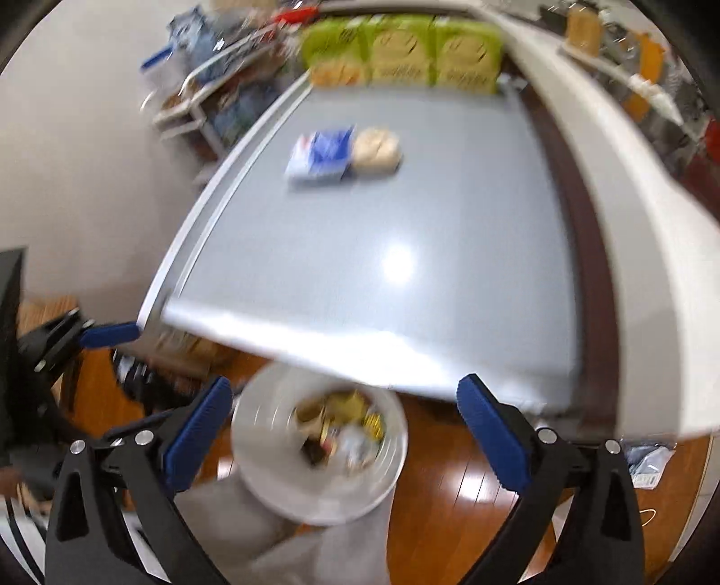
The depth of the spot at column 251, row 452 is 0.408 metres.
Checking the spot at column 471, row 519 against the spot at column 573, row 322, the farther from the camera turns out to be the spot at column 471, row 519.
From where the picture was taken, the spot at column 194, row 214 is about 0.258 metres away.
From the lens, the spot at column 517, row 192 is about 0.218 metres away.
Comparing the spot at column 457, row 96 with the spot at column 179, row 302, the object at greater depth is the spot at column 457, row 96.
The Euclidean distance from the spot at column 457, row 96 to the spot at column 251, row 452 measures 0.663 metres.
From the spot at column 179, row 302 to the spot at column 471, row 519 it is 0.994 metres.
